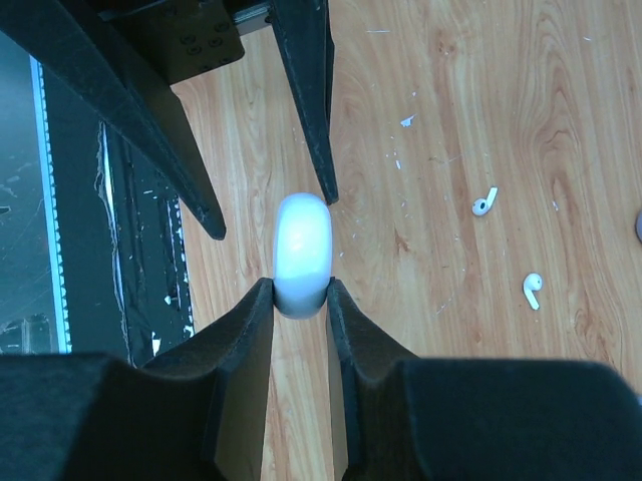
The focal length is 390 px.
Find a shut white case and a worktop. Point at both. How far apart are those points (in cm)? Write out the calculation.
Shut white case: at (302, 235), depth ≈ 13.3 cm
Worktop: at (482, 90), depth ≈ 37.1 cm
Gap across the image ≈ 21.4 cm
Depth gap = 37.1 - 13.3 = 23.8 cm
Total distance = √(gap across the image² + depth gap²) = √(21.4² + 23.8²) = 32.0 cm
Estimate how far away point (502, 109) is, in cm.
36.9
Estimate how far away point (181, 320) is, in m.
0.365
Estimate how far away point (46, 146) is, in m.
0.373
